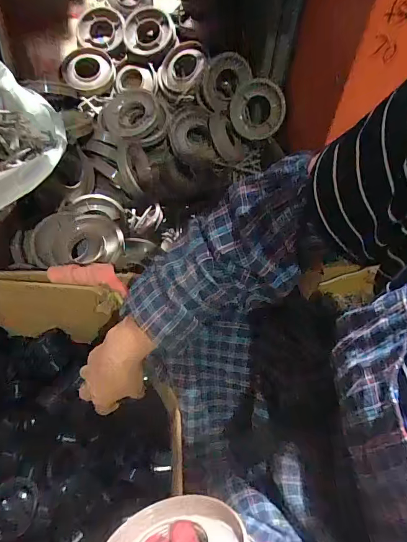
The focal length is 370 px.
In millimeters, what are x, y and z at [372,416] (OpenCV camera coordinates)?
(104, 89, 224)

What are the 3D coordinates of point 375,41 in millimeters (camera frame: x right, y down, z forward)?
(251, -337, 537)

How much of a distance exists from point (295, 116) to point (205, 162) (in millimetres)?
280

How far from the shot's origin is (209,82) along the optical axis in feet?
2.969

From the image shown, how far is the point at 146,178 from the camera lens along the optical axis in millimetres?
891

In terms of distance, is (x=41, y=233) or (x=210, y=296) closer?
(x=210, y=296)

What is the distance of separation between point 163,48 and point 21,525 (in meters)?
1.050

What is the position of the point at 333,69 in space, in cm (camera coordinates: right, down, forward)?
(32.3, -50.0, 91.0)

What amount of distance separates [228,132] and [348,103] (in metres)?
0.331

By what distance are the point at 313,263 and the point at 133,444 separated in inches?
15.18

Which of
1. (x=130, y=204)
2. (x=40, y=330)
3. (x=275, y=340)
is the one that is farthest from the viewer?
(x=130, y=204)

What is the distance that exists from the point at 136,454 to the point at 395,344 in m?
0.429

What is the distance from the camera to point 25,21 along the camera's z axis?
38.91 inches

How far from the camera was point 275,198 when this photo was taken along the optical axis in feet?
1.022

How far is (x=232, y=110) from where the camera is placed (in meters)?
0.846

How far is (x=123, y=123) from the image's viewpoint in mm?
857

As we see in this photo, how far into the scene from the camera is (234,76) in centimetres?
91.5

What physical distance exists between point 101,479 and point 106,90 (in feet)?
2.856

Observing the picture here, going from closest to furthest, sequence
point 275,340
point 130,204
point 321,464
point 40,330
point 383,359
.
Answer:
point 383,359, point 321,464, point 275,340, point 40,330, point 130,204

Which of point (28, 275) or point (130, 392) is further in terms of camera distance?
point (28, 275)

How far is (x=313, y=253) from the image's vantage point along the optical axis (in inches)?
12.53

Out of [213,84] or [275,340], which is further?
[213,84]

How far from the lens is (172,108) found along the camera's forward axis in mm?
907
